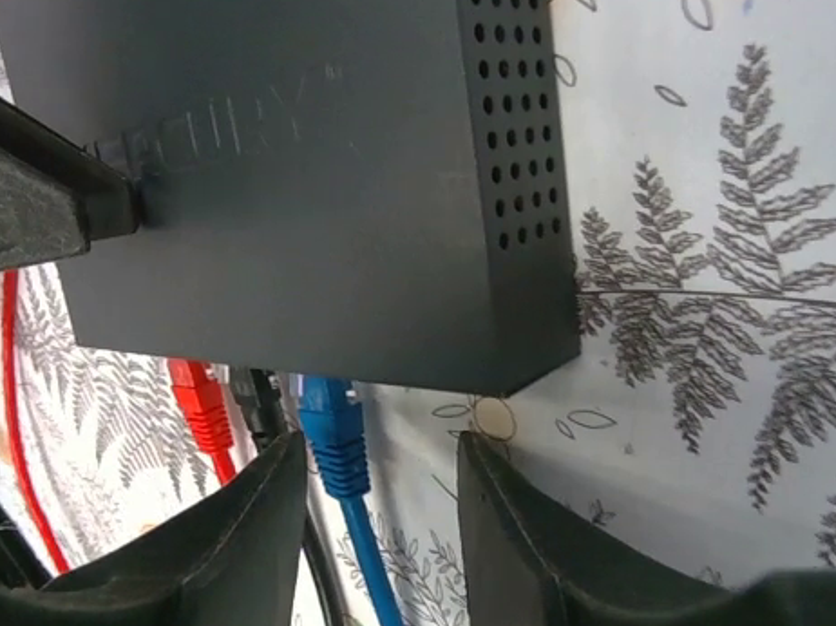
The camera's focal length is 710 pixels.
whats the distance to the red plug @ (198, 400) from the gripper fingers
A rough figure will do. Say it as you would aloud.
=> sixty-eight millimetres
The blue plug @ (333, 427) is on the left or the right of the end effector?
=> left
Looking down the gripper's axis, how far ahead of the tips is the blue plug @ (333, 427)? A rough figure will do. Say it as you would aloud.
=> seven millimetres
